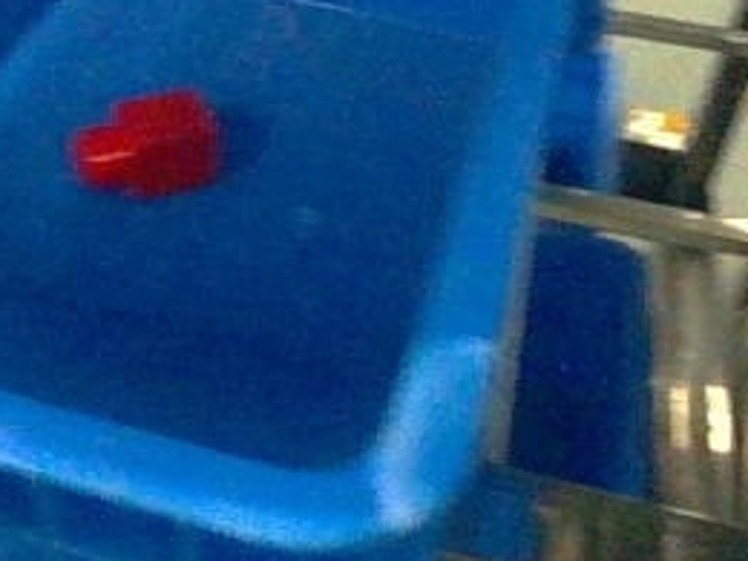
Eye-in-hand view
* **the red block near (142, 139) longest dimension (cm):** 6.4
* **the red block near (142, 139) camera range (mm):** 491
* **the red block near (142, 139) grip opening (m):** 0.043
